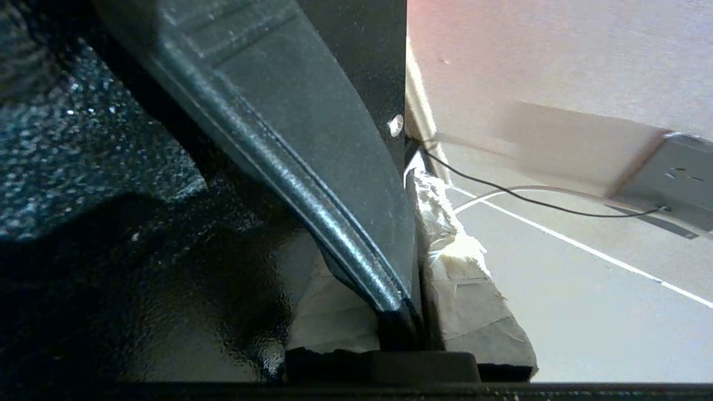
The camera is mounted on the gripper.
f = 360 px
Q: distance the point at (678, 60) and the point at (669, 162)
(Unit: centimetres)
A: About 12.6 centimetres.
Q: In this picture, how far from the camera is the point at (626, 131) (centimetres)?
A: About 31.4 centimetres.
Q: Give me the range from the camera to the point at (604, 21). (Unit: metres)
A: About 0.234 metres.
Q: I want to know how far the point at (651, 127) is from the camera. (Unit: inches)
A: About 11.6 inches.
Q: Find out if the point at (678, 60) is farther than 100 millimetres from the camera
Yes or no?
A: Yes.
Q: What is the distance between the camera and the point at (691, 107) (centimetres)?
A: About 25.9 centimetres.
